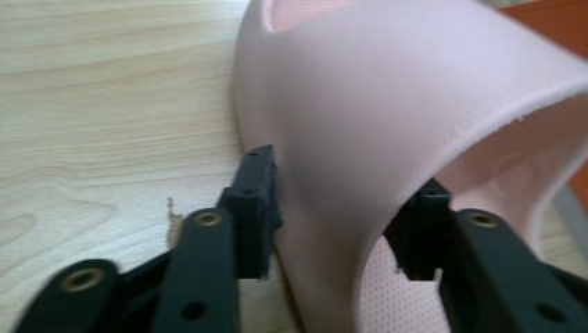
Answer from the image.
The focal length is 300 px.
Question: From this vantage point, how far off is the spot at 286,300? Give it in cm. Return JSON.
Answer: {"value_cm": 11.5}

Question: What's the camera's distance to the spot at 468,83? Give it in cm. Return JSON.
Answer: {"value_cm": 7.6}

Question: So how far away from us is the spot at 333,231 in this picture? Give it in cm. Return JSON.
Answer: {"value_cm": 7.7}

Question: Tell me the distance between the camera and the spot at 305,182. Give it in cm. Return JSON.
Answer: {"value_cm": 8.5}

